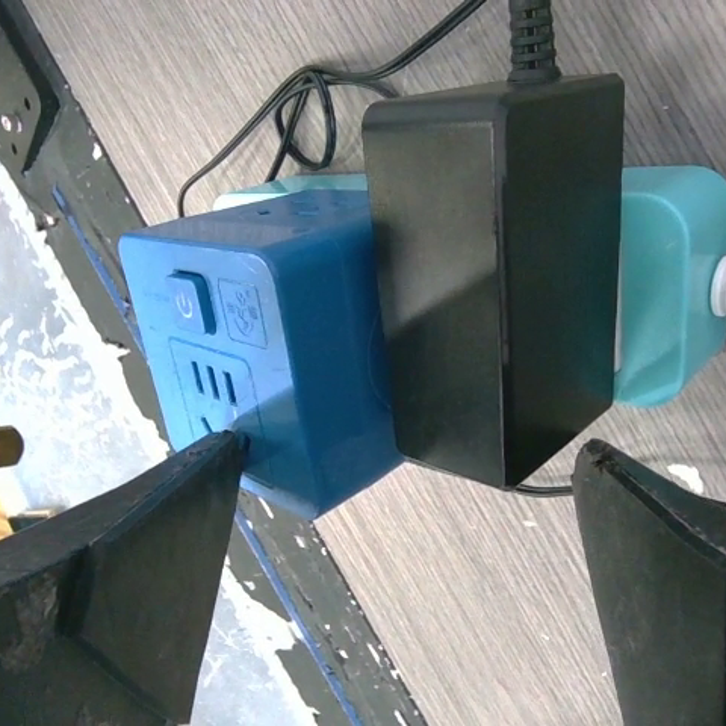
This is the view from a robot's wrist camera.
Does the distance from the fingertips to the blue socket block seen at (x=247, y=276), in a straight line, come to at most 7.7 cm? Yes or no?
Yes.
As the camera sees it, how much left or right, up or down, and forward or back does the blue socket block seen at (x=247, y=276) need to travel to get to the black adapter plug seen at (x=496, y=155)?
4.3 cm right, 1.5 cm up, 1.9 cm back.
